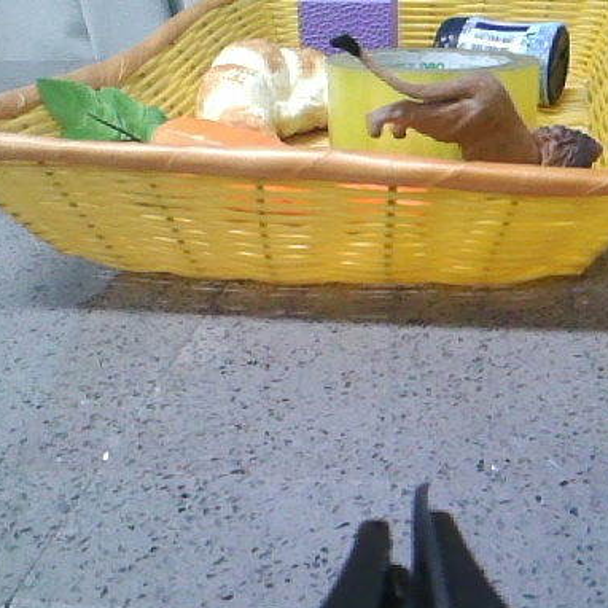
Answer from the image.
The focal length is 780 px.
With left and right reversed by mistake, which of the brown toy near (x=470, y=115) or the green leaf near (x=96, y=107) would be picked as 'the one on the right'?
The green leaf
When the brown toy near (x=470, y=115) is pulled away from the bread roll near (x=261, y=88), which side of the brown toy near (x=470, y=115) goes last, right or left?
Left
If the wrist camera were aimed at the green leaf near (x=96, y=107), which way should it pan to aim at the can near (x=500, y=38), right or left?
Right
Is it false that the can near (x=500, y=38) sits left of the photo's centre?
Yes
